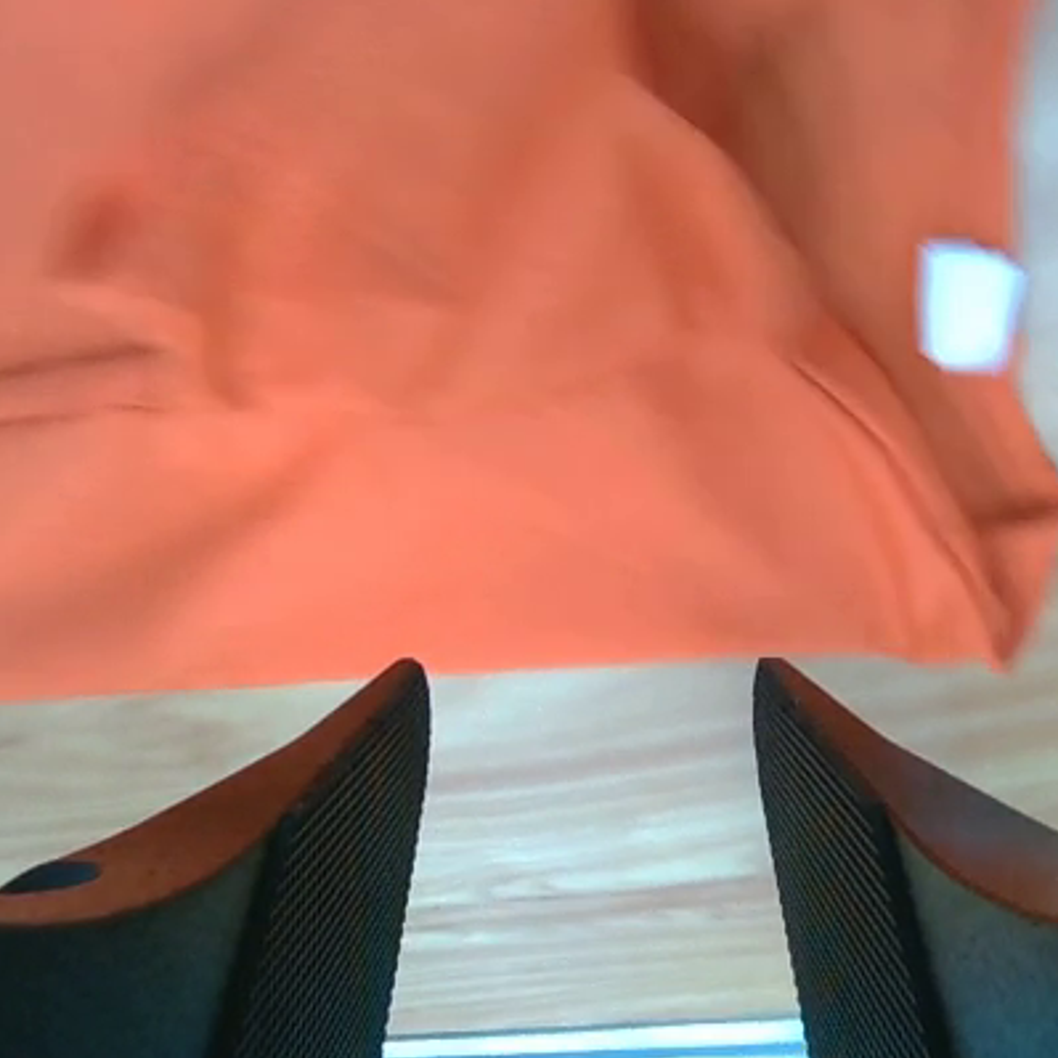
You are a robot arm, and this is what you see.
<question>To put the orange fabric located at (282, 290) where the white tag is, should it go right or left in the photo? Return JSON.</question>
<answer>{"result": "right"}</answer>
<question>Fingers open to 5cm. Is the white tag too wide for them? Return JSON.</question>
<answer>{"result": false}</answer>
